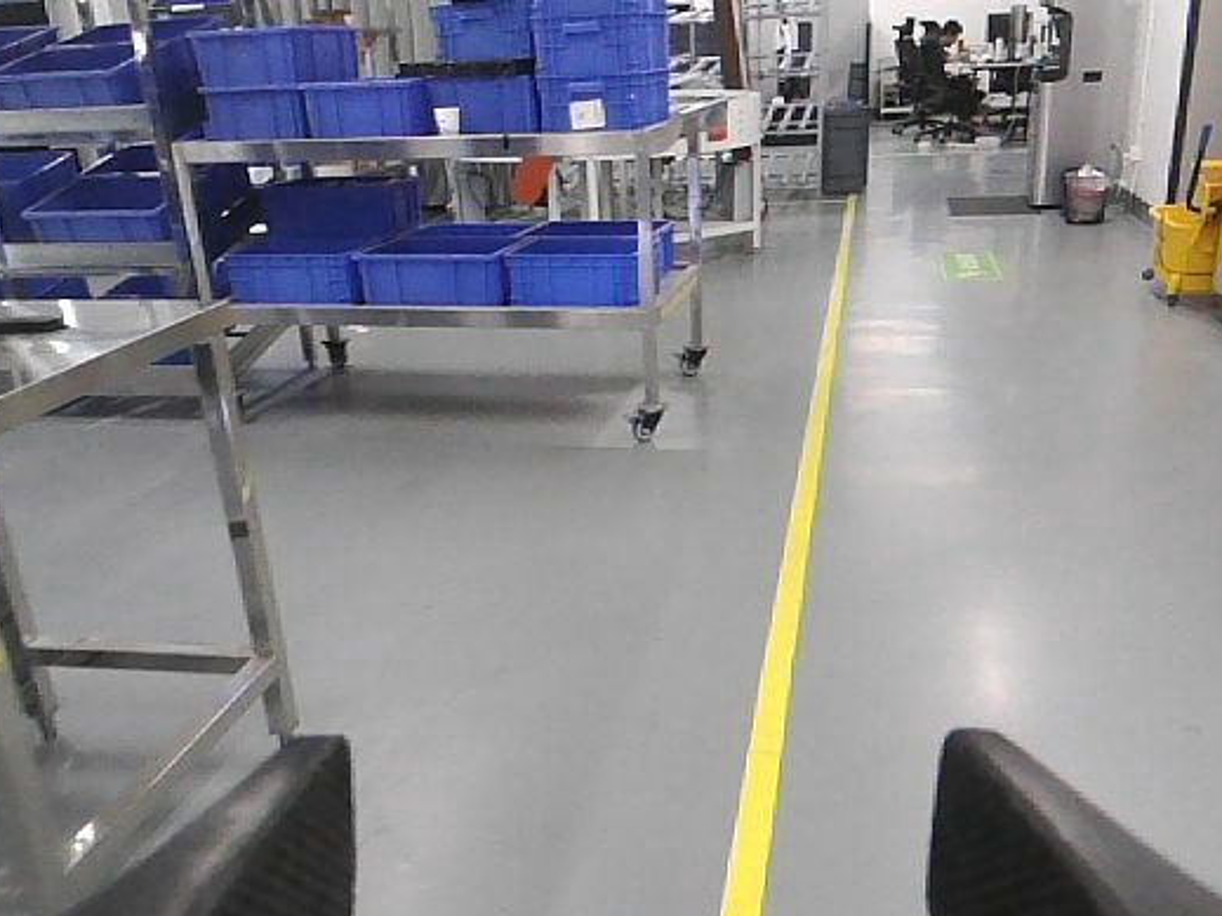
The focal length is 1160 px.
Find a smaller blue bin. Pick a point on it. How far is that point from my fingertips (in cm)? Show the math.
Where the fingertips would meet: pixel (650, 820), depth: about 12.0 cm
Smaller blue bin: pixel (375, 107), depth: about 340.1 cm
Ahead = object depth - fingertip depth = 340.1 - 12.0 = 328.1 cm
Right of the fingertips: about -79.7 cm
Down from the fingertips: about -125.6 cm
Straight-line distance = sqrt(ahead^2 + right^2 + down^2) = sqrt(328.1^2 + (-79.7)^2 + (-125.6)^2) = 360.2 cm
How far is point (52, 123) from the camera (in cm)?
357.2
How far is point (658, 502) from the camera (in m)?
3.030
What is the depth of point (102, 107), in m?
3.545
